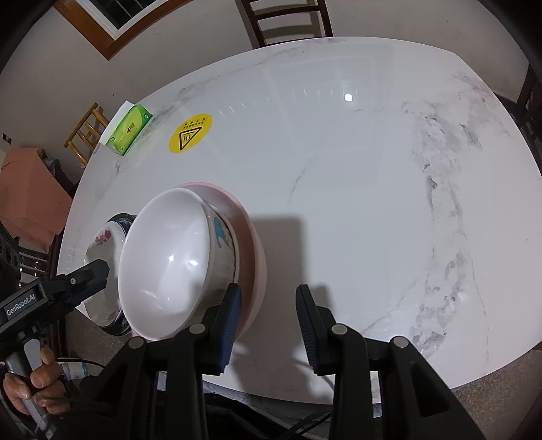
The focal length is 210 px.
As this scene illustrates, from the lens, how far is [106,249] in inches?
11.33

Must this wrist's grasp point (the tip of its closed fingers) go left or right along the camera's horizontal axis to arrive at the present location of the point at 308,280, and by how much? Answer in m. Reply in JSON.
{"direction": "right", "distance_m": 0.038}

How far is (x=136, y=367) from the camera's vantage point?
0.160ft

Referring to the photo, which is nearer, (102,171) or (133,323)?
(133,323)

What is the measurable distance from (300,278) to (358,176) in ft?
0.419

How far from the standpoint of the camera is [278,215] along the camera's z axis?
0.225 metres

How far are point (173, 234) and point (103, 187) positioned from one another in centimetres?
45.0

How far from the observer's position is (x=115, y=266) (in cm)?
27.9

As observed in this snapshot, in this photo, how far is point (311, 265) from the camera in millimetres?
198

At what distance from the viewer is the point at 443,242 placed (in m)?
0.158

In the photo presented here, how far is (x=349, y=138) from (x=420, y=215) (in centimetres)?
12.7

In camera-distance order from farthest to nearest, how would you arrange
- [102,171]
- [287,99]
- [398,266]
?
[102,171], [287,99], [398,266]

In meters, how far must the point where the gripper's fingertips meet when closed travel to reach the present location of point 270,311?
0.078

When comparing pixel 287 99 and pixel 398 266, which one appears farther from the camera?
pixel 287 99

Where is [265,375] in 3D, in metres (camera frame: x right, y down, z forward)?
(-0.003, 0.144, 0.177)

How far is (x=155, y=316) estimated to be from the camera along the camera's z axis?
0.459 feet

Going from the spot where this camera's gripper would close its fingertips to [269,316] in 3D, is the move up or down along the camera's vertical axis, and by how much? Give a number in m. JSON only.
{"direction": "down", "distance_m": 0.045}

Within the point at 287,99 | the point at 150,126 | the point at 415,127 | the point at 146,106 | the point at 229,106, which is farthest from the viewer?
the point at 146,106

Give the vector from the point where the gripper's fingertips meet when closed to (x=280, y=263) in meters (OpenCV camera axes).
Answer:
(0.012, -0.007, 0.080)

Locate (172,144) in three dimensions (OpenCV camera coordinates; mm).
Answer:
(-180, -170, 339)

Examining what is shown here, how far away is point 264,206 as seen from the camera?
0.234m

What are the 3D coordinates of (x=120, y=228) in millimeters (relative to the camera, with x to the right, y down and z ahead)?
(-218, -9, 254)

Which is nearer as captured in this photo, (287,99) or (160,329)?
(160,329)

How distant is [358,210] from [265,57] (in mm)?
441

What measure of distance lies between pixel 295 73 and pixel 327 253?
1.112 ft

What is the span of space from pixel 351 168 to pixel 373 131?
7.1cm

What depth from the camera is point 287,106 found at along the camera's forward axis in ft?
0.911
